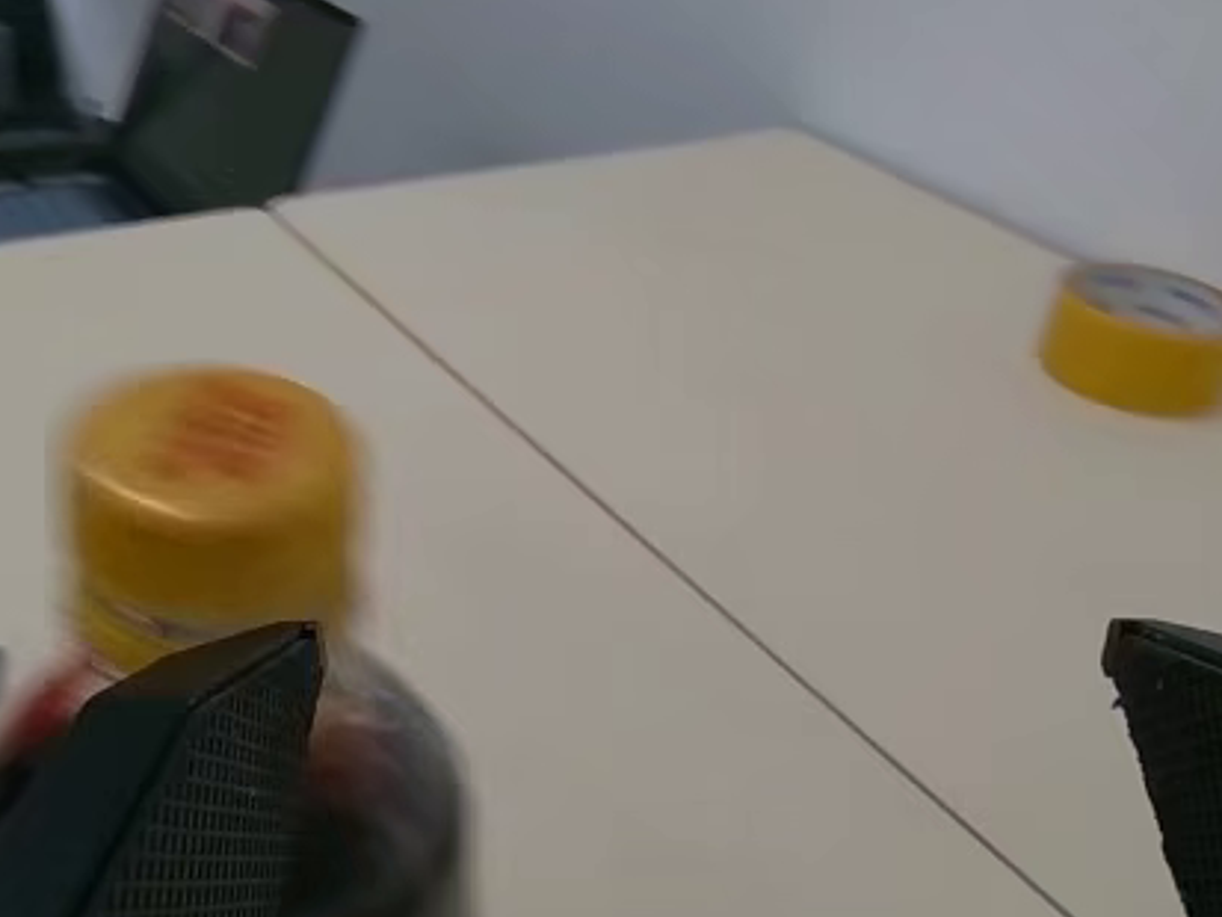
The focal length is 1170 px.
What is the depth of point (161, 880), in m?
0.07
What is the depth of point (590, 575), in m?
0.40
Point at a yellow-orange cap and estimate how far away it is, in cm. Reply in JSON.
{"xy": [208, 486], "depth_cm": 11.9}
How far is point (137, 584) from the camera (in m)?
0.12
